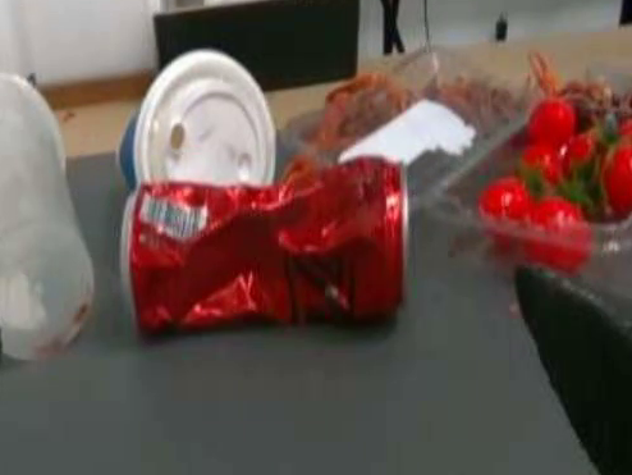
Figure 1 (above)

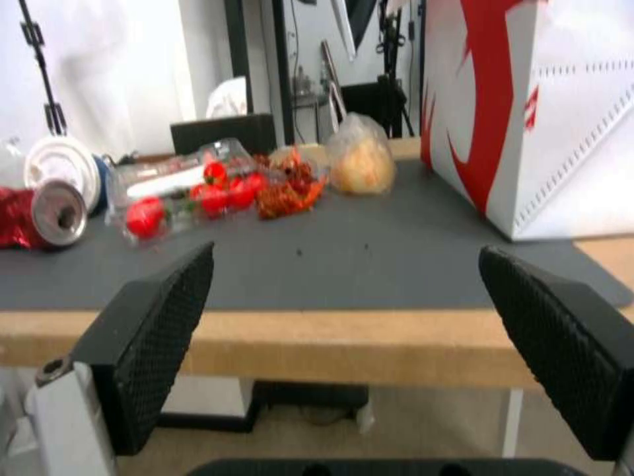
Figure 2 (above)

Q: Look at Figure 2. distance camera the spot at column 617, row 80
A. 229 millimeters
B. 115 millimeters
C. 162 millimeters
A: A.
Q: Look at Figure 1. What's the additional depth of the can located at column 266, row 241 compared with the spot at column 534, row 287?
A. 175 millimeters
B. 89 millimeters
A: A.
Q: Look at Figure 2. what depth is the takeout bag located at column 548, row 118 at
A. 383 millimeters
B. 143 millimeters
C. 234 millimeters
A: C.
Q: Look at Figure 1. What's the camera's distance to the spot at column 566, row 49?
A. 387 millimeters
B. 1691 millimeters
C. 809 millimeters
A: C.
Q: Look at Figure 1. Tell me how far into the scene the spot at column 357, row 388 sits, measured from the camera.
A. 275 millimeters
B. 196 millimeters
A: A.
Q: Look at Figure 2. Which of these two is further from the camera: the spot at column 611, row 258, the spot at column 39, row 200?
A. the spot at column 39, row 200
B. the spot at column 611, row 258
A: A.
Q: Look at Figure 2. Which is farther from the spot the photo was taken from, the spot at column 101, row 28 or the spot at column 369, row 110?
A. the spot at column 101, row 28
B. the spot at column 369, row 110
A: B.
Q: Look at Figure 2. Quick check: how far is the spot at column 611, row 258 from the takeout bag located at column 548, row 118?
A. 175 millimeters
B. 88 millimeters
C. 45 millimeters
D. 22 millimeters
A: B.
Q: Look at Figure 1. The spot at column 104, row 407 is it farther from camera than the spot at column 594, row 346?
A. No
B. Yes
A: B.
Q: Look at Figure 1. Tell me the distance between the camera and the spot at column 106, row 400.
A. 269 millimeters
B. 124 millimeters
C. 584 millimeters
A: A.
